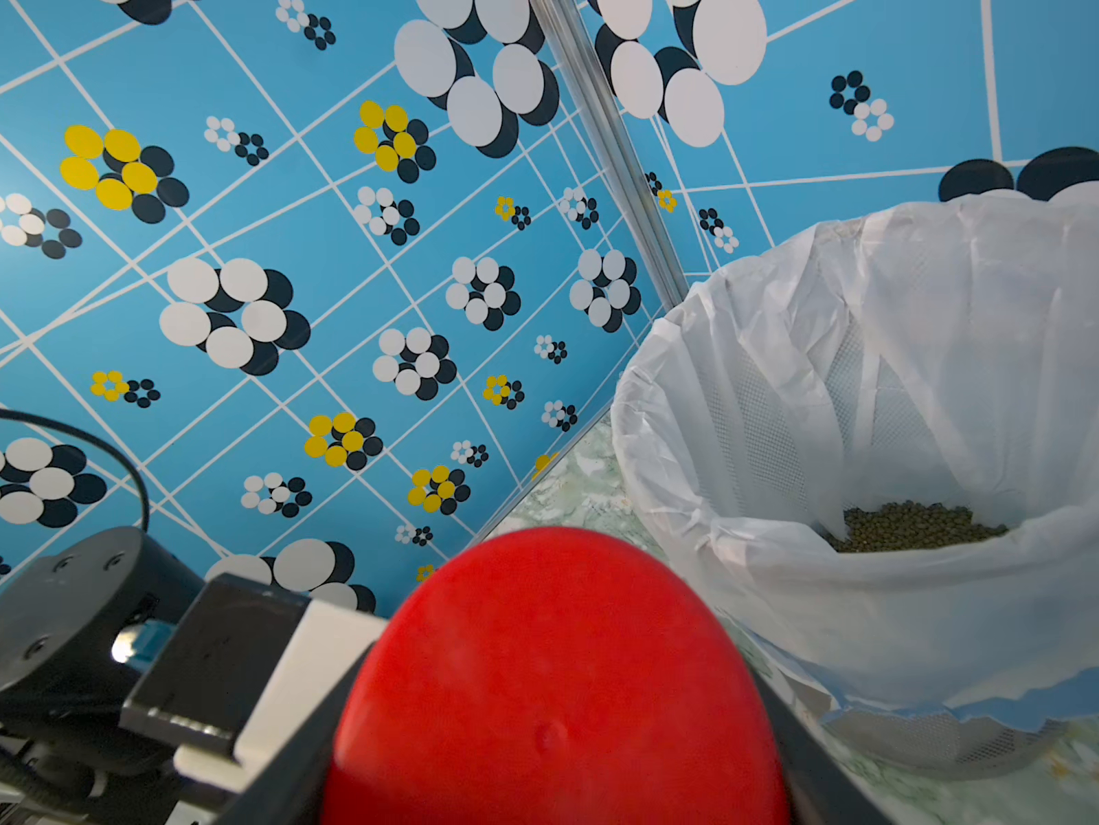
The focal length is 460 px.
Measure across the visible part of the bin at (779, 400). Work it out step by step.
Physical span ≈ 33.2 cm
Opposite edges: (889, 208), (889, 764)
Span in pixels = 764 - 208 = 556 px
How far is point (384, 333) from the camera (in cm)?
61.9
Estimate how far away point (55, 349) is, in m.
0.47
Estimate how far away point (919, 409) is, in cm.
32.5
